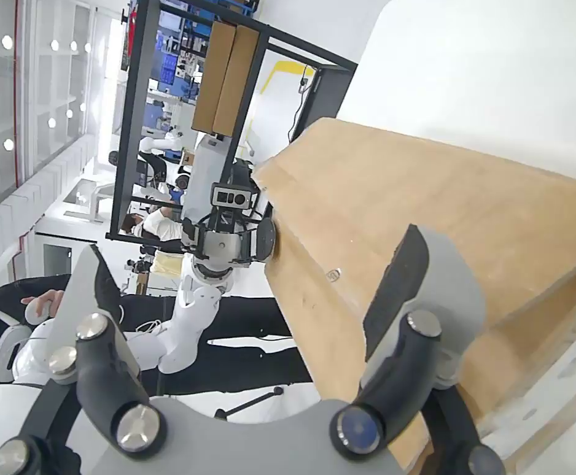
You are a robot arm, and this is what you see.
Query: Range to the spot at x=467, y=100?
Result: The camera is 0.379 meters from the spot at x=467, y=100.
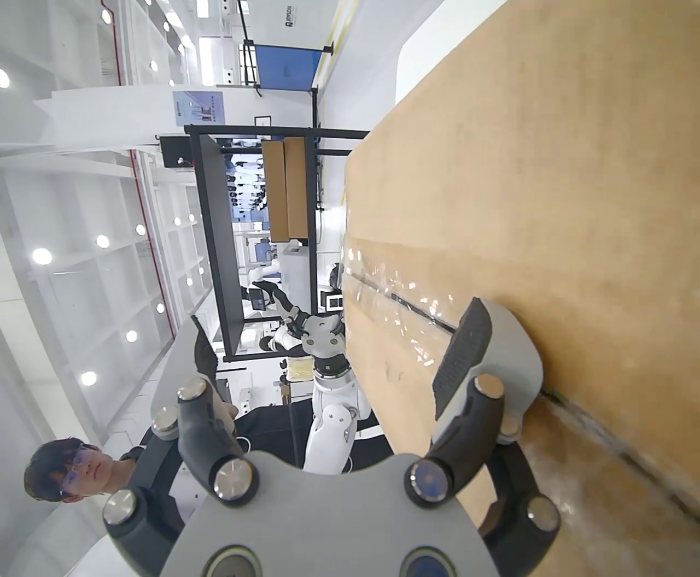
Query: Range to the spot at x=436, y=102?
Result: The camera is 0.125 meters from the spot at x=436, y=102.
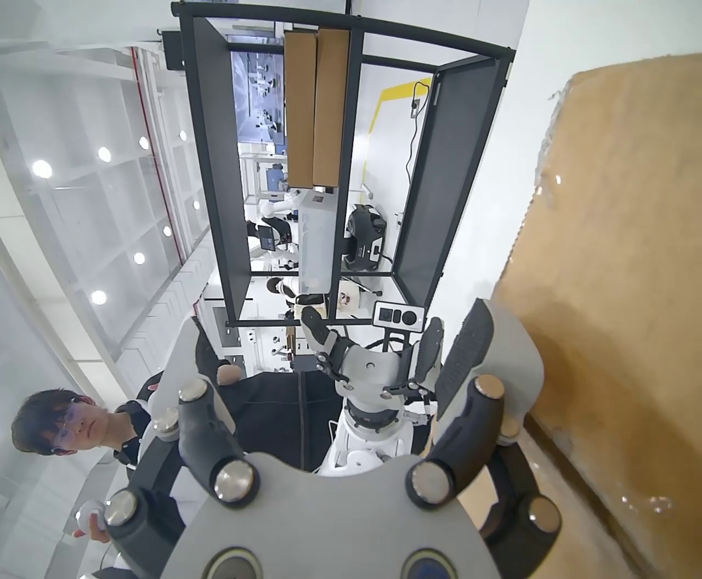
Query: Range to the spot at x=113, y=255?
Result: The camera is 3.165 meters from the spot at x=113, y=255.
